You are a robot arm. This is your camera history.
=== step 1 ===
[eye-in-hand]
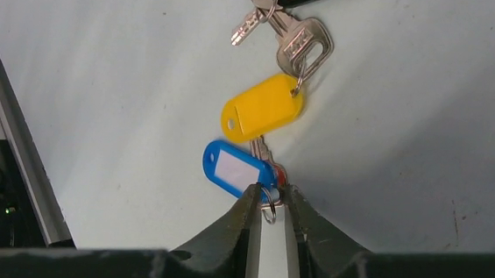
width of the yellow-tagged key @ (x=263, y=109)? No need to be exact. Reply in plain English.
Just about 2 cm.

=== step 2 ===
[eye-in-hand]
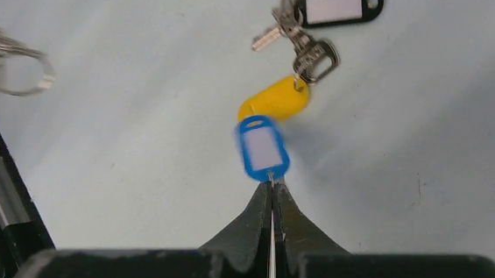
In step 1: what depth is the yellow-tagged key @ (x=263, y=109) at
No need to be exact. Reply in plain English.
About 16 cm from the camera.

